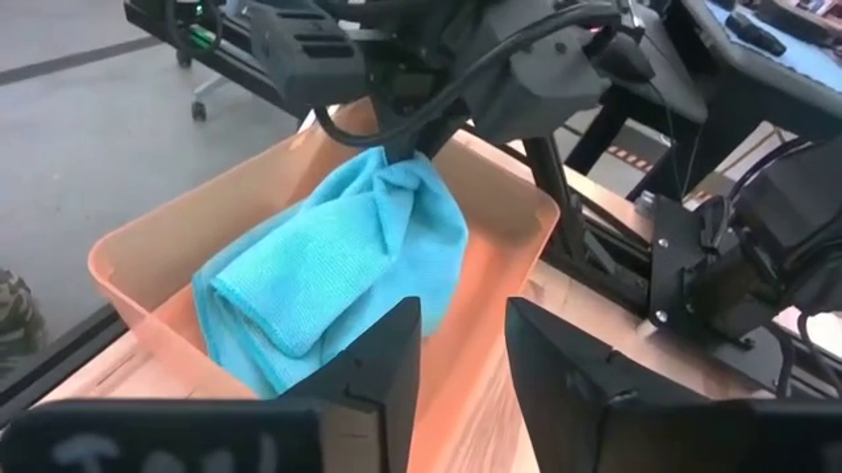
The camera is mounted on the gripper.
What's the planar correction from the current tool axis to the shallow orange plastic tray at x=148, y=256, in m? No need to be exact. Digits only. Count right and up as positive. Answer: -0.16, -0.03
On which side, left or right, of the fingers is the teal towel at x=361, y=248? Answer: left
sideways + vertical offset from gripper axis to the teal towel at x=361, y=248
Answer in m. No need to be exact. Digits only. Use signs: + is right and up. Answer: -0.05, -0.04
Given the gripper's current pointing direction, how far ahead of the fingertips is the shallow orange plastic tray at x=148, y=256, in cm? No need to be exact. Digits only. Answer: 11
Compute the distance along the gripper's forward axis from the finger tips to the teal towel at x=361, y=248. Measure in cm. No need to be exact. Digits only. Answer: 13
